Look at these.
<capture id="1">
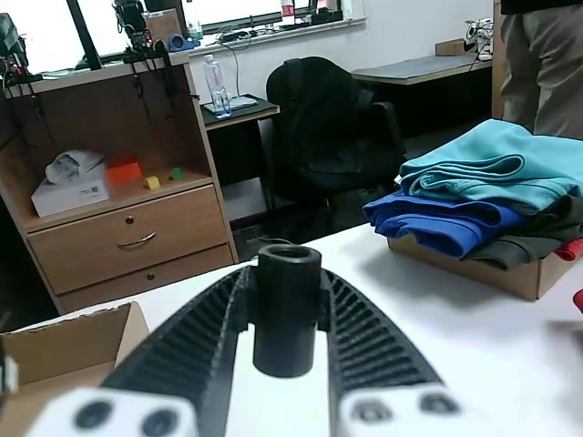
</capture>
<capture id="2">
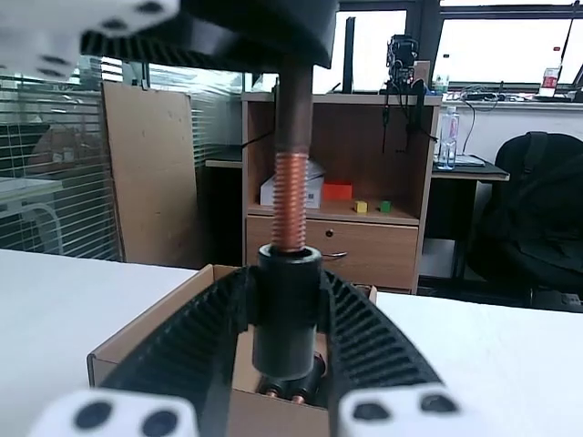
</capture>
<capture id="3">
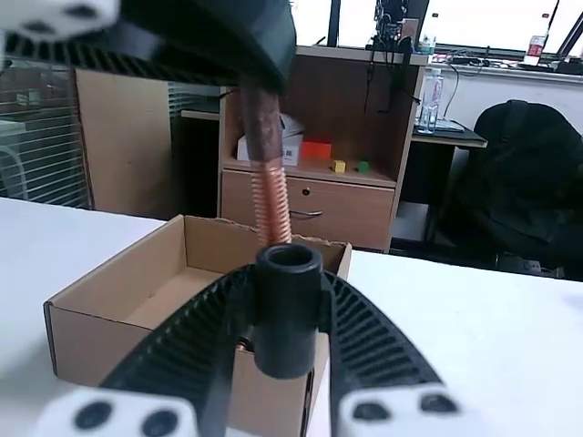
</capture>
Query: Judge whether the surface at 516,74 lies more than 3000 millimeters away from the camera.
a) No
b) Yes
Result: a) No
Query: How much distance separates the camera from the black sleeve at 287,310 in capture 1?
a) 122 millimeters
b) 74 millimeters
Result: a) 122 millimeters
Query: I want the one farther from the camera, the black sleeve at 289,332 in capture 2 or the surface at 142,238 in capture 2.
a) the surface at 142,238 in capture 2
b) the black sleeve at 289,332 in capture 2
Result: a) the surface at 142,238 in capture 2
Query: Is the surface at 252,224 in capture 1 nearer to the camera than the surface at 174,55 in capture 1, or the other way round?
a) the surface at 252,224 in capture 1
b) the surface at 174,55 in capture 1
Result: b) the surface at 174,55 in capture 1
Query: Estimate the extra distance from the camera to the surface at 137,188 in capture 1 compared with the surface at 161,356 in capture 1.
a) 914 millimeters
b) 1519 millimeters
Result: a) 914 millimeters
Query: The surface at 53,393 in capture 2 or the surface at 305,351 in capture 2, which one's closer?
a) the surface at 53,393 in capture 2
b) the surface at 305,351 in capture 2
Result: b) the surface at 305,351 in capture 2
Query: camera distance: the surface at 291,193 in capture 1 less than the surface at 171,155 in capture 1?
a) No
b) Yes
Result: a) No
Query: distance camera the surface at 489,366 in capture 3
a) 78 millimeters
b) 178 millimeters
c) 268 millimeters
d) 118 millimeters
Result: c) 268 millimeters
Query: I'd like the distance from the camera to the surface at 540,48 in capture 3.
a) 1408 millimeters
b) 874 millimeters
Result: a) 1408 millimeters
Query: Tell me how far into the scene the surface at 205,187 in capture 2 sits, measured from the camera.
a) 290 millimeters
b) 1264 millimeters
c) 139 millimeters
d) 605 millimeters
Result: b) 1264 millimeters
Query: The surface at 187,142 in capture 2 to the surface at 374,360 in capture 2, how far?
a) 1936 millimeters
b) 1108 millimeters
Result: b) 1108 millimeters
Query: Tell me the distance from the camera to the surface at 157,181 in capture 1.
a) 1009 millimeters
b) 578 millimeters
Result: a) 1009 millimeters
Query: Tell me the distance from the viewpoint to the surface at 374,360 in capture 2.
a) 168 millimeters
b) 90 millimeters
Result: b) 90 millimeters
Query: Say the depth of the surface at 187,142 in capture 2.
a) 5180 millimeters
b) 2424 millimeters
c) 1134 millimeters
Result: c) 1134 millimeters
